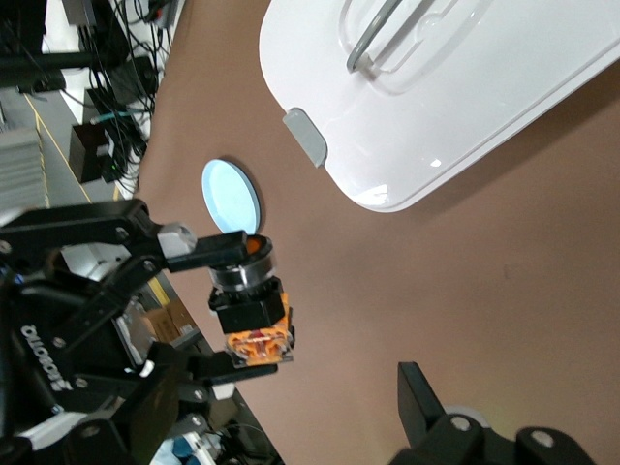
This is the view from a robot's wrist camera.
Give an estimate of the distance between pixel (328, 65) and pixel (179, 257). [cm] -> About 21.7cm.
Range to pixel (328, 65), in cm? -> It's about 33.5cm away.
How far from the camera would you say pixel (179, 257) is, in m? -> I'd say 0.238m.
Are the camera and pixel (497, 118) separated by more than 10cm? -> yes
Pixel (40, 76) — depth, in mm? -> Roughly 903mm.
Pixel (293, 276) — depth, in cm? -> That's 76.5cm.
